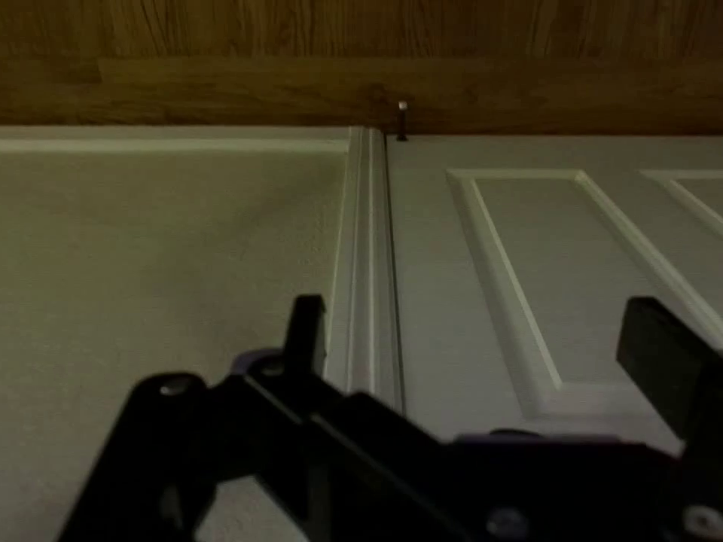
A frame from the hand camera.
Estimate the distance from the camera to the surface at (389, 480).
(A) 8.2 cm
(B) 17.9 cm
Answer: A
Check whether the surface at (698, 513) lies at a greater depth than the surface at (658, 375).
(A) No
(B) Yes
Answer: A
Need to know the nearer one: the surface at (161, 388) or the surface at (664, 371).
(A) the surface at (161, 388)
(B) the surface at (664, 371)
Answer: A
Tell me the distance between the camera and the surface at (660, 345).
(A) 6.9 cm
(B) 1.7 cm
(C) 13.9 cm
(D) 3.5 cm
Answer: C
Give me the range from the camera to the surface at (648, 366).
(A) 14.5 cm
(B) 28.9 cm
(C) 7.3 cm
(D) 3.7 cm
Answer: A
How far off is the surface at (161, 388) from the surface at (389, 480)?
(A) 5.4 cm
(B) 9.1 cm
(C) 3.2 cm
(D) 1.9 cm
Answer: A
